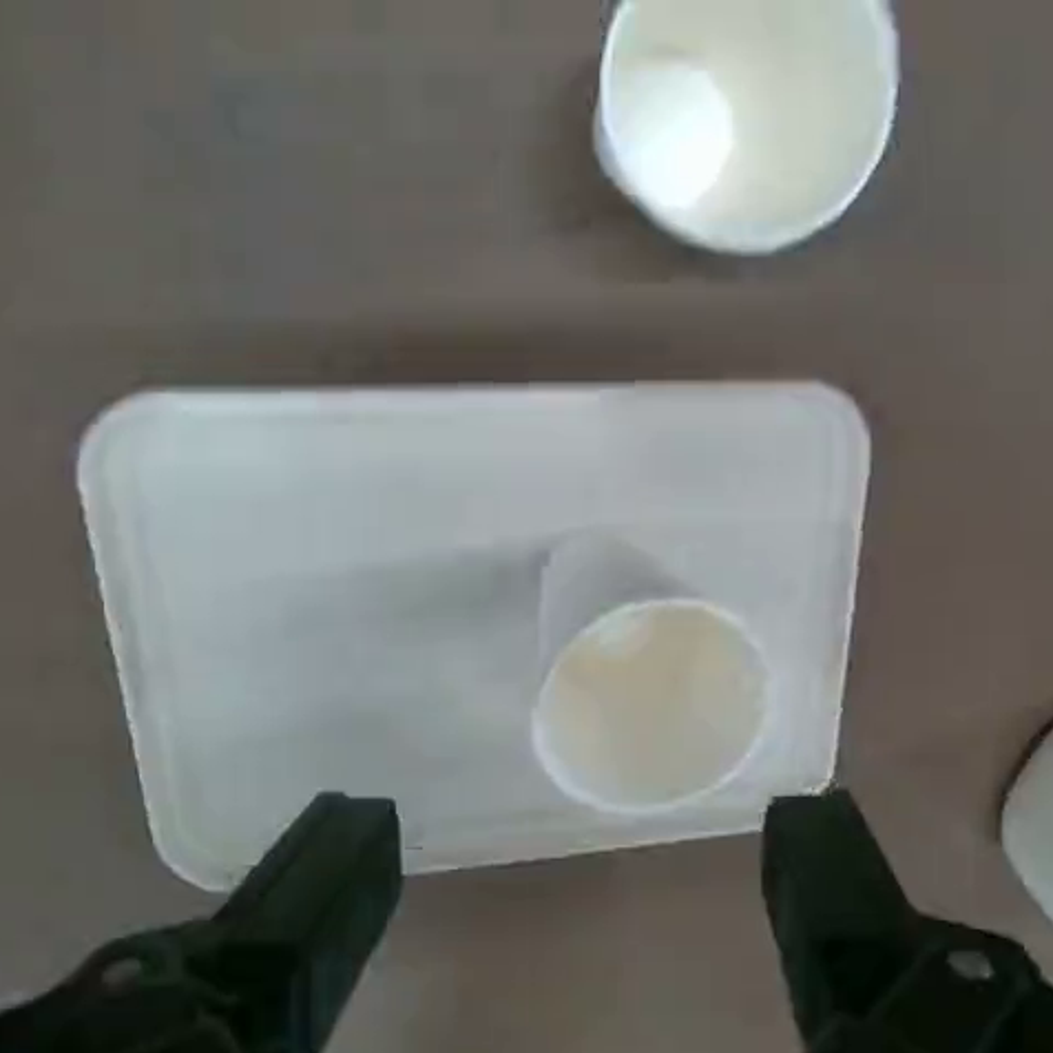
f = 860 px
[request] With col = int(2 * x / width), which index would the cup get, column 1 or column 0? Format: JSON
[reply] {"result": "column 1"}
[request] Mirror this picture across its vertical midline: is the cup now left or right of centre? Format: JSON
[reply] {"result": "left"}
